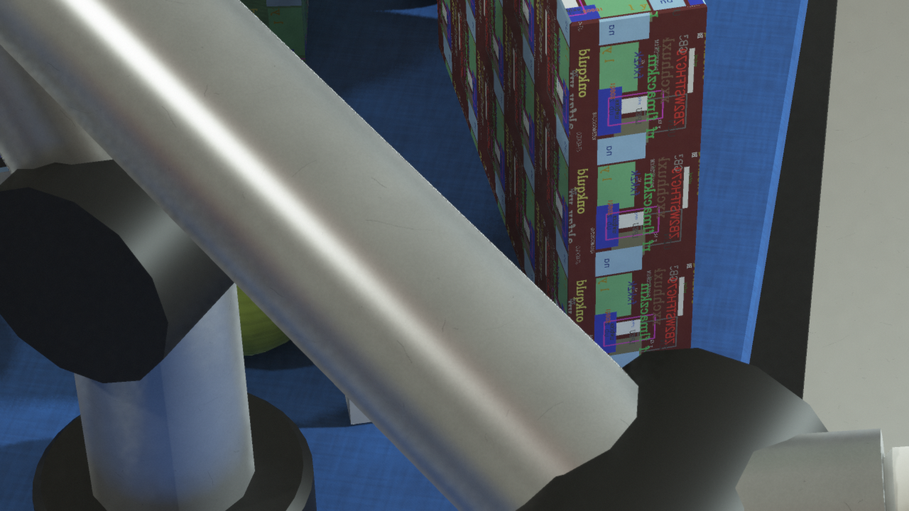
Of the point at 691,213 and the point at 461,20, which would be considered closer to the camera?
the point at 691,213

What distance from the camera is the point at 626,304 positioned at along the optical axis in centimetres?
111.5

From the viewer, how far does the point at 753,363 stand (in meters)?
1.828

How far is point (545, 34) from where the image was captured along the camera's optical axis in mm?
1069

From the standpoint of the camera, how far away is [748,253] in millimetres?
1216

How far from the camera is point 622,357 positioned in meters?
1.135

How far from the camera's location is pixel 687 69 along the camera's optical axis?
3.418 ft

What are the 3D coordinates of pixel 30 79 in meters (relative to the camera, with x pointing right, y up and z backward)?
(-0.151, 0.063, -0.915)

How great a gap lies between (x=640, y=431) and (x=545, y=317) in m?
0.051

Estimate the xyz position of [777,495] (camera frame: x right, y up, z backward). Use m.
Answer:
(0.095, -0.070, -0.754)

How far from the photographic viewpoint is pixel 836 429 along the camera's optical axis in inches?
90.68

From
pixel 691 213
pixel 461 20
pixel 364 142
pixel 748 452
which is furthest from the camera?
pixel 461 20

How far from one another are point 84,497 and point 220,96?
28.4 centimetres

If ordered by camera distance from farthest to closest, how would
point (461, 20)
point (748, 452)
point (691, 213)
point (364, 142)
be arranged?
point (461, 20) > point (691, 213) > point (364, 142) > point (748, 452)

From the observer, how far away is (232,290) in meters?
0.992

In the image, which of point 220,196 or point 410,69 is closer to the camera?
point 220,196

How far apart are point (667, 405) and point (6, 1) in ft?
0.855

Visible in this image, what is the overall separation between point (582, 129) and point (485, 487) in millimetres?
299

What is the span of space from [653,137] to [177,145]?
0.293m

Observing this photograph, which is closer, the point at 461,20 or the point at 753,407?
the point at 753,407

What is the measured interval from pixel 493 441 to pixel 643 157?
0.313 meters

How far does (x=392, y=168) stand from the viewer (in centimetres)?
81.8

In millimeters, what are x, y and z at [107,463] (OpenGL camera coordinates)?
(-138, -83, -1022)
